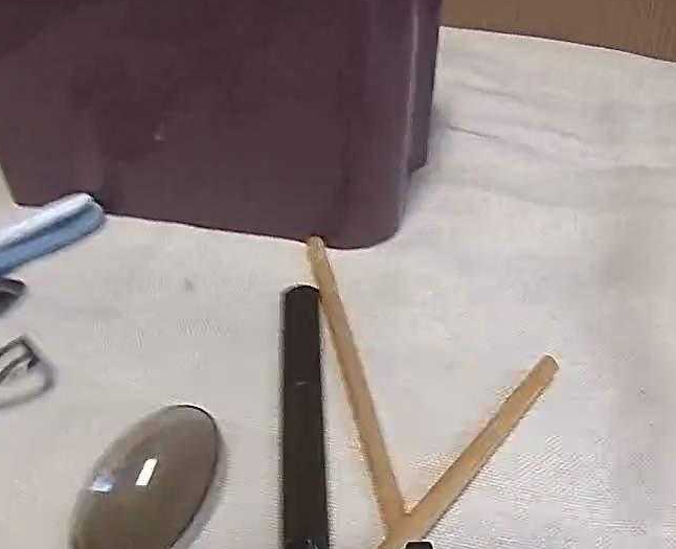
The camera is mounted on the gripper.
<question>Along the viewing direction, how far away is pixel (135, 516), in centimeters?</question>
<answer>14.5cm</answer>
<question>Estimate, in the real 3D scene, the distance from pixel (23, 436) to pixel (441, 170). I need it in centimeters.</question>
<answer>18.6cm</answer>
<question>Between pixel (132, 82) and pixel (466, 363), how far is it, in centimeters?</question>
<answer>14.1cm</answer>
<question>Straight-line distance, pixel (628, 407) to pixel (135, 516), in centimeters?</question>
<answer>13.6cm</answer>
<question>Say the depth of pixel (132, 82). I need it in centimeters.</question>
<answer>20.3cm</answer>
